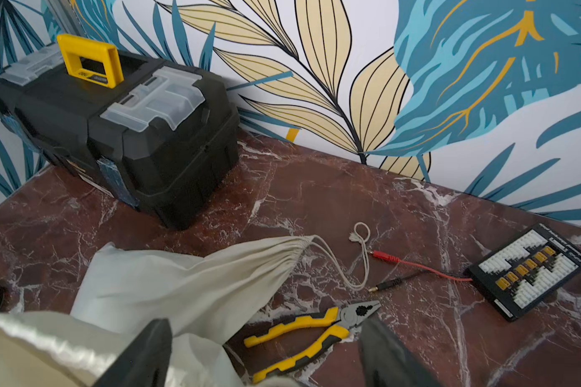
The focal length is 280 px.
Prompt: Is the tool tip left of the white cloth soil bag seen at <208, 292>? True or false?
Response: False

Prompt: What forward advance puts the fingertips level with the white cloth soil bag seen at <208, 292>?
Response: 0.153m

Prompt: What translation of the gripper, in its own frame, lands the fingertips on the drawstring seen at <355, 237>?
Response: Right: 0.138m; down: 0.188m; forward: 0.285m

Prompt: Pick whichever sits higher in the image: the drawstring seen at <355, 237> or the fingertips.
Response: The drawstring seen at <355, 237>

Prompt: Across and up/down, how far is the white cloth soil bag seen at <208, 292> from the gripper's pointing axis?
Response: Left: 0.061m; down: 0.154m

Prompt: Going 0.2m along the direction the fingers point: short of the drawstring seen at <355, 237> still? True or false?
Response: True

